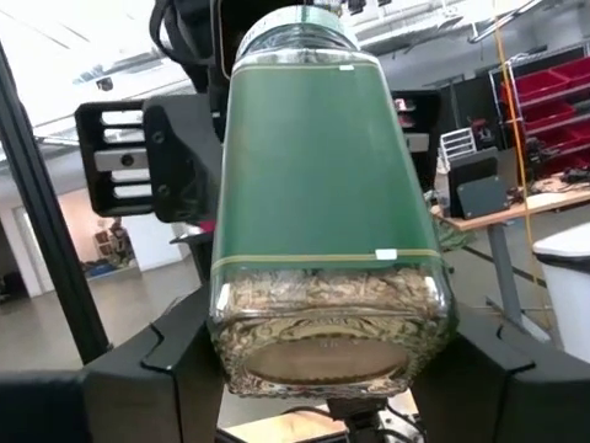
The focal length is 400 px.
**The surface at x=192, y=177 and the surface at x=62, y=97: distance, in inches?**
~185.4 in

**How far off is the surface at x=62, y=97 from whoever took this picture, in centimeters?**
Roughly 402.0 cm from the viewpoint.

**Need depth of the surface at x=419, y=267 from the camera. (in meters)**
Roughly 0.071 m from the viewpoint.

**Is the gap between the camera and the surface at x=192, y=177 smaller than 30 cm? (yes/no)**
yes

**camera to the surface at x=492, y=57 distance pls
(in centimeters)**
About 446.8 cm.

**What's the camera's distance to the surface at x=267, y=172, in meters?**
0.081 m from the camera.

